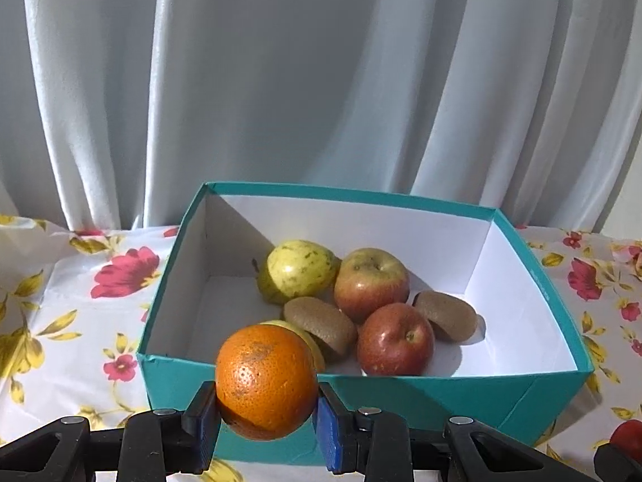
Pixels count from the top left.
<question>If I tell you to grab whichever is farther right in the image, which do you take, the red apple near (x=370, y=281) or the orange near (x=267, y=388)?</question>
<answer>the red apple</answer>
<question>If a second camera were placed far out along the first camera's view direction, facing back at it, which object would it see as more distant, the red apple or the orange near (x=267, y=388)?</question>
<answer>the orange</answer>
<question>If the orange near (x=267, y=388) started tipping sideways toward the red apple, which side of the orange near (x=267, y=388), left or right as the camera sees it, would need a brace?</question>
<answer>right</answer>
